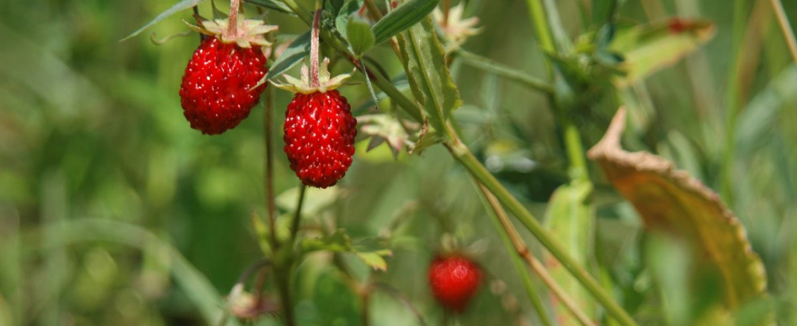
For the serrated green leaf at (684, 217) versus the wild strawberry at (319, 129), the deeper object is the serrated green leaf.
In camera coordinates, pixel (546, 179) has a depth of twenty-six centimetres.
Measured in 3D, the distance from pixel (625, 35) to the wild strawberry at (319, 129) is eight centimetres.
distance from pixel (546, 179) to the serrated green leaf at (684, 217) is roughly three centimetres
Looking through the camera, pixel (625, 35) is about twenty-five centimetres away.
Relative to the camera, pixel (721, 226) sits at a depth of twenty-three centimetres.
